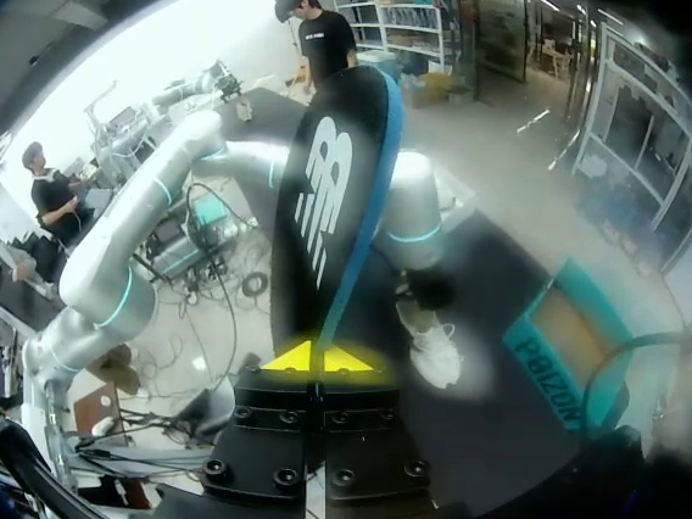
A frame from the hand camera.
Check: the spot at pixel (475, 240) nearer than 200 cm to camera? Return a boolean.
true
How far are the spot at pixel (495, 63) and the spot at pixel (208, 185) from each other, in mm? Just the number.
6022
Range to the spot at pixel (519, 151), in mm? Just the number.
2180
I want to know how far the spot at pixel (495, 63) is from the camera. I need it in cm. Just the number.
363
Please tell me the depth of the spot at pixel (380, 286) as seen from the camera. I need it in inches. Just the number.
30
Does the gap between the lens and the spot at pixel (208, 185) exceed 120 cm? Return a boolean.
true
